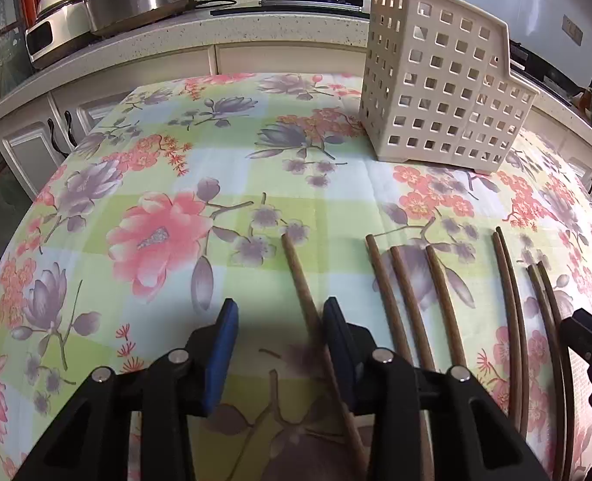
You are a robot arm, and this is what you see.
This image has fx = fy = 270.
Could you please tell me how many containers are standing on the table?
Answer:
One
Tell me the distance between the cream perforated utensil basket near (438, 85) and the surface at (378, 279). [centimeters]
Answer:
Around 14.3cm, point to point.
Work out how much farther the cream perforated utensil basket near (438, 85) lies from the camera than the surface at (74, 342) does. [centimeters]
Answer:
4.0cm farther.
How far does the round table near (160, 197) sit from the surface at (74, 342) (centimeters)?
Answer:
~11.8cm
When you look at this photo, can you tell me which of the two, the surface at (428, 407) or the round table near (160, 197), is positioned farther away from the camera that took it?
Answer:
The round table near (160, 197), by depth.
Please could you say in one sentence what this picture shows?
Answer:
It shows a robot gripper over a flower-patterned tablecloth with thin brown sticks and a cream perforated basket on it, in what looks like a kitchen.
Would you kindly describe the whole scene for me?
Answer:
A table with a pastel floral cloth has several thin brown sticks lying on it, some alone and some grouped side by side. A cream basket with square holes stands toward the back, with a pale counter and cabinets behind it. Dark gripper fingers reach in from the bottom of the view.
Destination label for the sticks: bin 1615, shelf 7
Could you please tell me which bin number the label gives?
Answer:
Bin 1615
